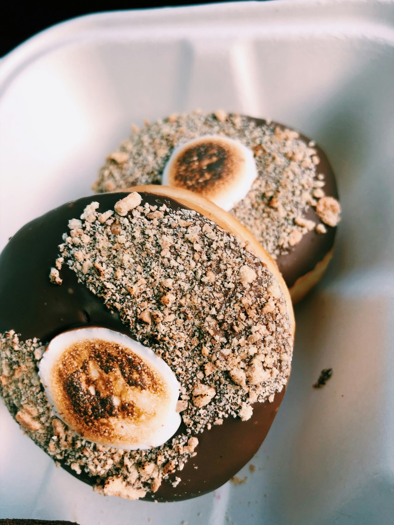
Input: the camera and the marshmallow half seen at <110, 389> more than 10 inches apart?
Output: no
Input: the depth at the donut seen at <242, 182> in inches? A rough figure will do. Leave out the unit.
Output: 7
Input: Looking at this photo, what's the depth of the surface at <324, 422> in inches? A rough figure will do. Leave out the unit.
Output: 7
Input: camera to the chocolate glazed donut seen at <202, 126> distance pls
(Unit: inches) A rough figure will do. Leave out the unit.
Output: 8
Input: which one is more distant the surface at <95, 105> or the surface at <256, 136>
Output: surface at <95, 105>
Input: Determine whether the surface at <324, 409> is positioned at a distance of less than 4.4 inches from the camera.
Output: no
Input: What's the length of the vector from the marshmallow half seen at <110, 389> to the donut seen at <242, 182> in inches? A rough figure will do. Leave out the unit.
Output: 3
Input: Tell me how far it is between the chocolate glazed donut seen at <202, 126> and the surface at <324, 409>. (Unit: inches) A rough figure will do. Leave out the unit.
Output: 4
